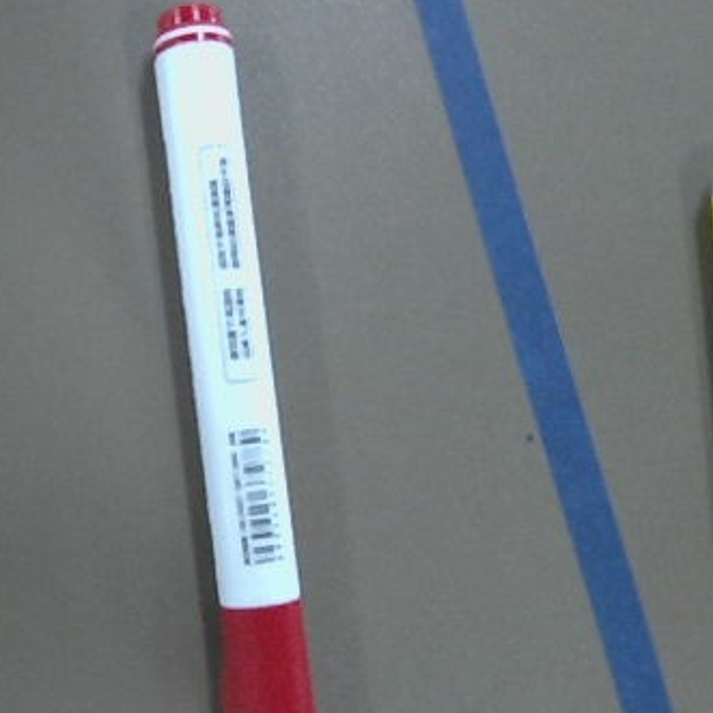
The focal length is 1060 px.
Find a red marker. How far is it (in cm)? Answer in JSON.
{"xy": [270, 696], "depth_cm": 20.3}
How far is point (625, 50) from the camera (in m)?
0.227
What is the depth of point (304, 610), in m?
0.212
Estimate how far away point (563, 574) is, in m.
0.217
